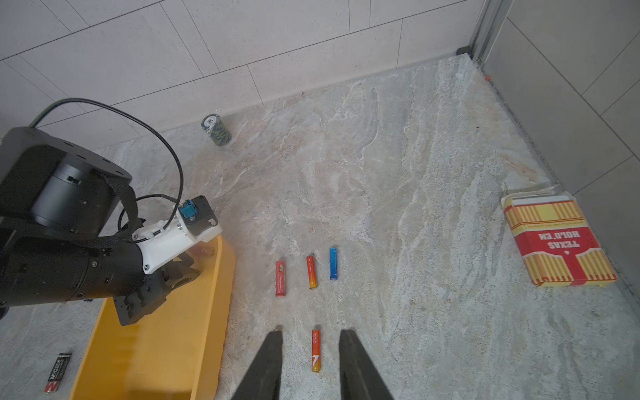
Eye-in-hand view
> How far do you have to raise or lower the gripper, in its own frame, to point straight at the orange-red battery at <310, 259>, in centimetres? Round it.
The gripper's vertical error to the orange-red battery at <310, 259>, expressed in its own frame, is 12 cm down.
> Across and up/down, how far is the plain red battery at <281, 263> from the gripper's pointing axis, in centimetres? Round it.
The sideways and vertical offset from the gripper's axis to the plain red battery at <281, 263> is 5 cm to the left and 13 cm down.
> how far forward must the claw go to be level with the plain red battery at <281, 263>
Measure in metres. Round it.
The plain red battery at <281, 263>: 0.21 m.
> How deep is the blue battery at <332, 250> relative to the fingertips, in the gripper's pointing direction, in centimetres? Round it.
Approximately 21 cm.
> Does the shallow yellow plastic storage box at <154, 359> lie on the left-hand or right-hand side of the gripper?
It's left for the shallow yellow plastic storage box at <154, 359>.
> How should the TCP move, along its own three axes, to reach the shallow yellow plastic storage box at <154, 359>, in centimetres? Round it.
The hand-frame displacement from the fingertips to the shallow yellow plastic storage box at <154, 359> is 23 cm to the left, 24 cm down and 14 cm forward.
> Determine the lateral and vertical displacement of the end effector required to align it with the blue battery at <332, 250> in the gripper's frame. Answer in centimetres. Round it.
To line the gripper up with the blue battery at <332, 250> in its own frame, it should move 3 cm to the right and 11 cm down.
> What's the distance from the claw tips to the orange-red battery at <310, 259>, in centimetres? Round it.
24 cm in a straight line.
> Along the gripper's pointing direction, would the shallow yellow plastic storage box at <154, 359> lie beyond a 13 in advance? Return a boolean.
false
